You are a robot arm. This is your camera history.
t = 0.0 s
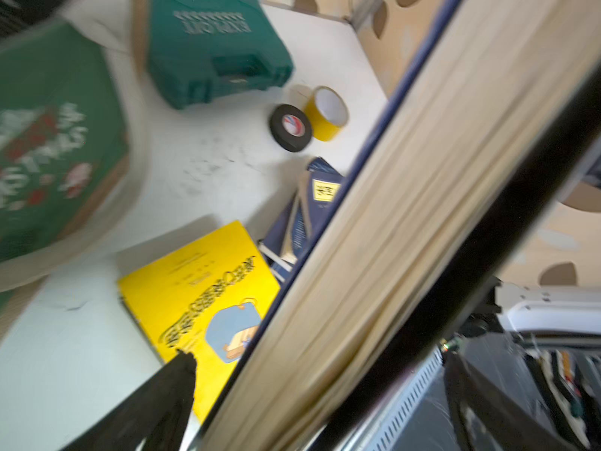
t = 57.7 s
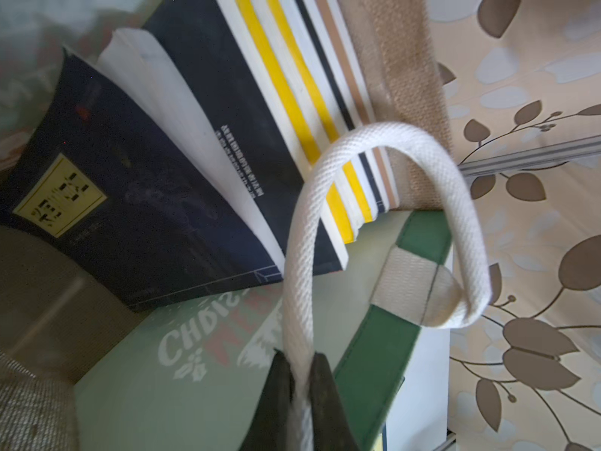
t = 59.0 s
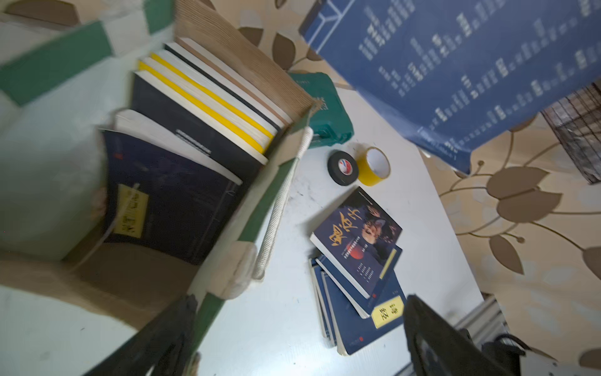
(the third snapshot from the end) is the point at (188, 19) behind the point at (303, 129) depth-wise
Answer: No.
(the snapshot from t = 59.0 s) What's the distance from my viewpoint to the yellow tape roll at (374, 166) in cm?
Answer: About 56.0 cm.
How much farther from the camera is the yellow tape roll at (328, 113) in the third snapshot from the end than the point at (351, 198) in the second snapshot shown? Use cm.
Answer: 34.7 cm.
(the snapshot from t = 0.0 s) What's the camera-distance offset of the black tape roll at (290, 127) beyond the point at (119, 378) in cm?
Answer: About 19.5 cm.
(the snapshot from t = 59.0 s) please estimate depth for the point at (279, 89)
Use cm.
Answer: About 25.1 cm.
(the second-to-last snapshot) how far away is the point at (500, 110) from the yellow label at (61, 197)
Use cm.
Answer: About 73.2 cm.
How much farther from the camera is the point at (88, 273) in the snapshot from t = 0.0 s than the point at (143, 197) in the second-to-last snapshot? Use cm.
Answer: 14.8 cm.
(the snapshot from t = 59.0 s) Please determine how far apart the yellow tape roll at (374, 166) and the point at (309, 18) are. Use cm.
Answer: About 47.7 cm.
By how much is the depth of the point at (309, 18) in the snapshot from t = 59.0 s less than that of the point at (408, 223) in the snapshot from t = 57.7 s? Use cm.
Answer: 3.2 cm.
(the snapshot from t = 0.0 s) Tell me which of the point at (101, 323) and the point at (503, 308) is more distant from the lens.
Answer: The point at (503, 308).
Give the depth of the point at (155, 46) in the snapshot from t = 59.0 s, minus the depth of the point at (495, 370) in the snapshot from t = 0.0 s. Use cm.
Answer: -37.0 cm.
